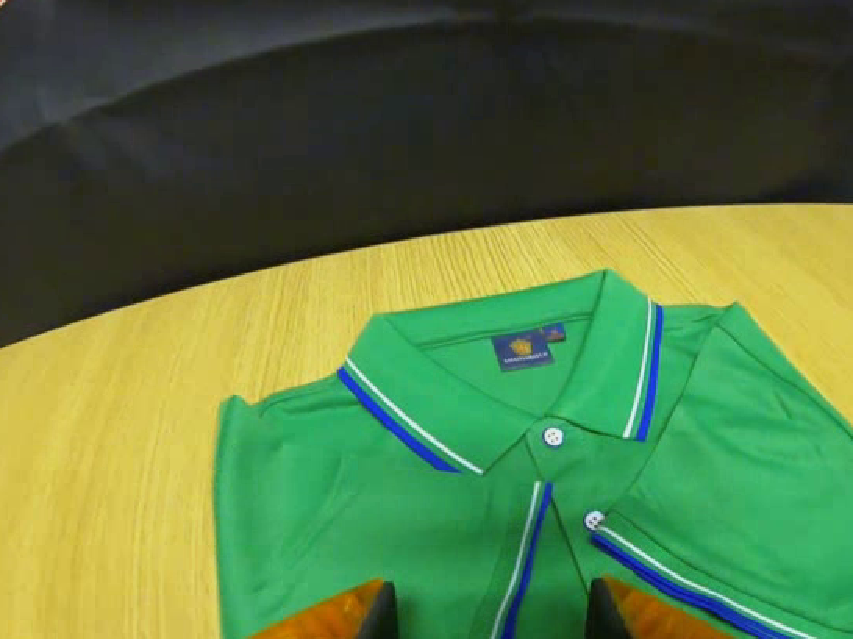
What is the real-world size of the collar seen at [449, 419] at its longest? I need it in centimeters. roughly 15.4 cm
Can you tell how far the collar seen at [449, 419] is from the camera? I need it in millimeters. roughly 227 mm
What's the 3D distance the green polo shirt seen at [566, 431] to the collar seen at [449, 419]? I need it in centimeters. roughly 5.4 cm
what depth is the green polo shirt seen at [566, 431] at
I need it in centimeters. roughly 22.1 cm
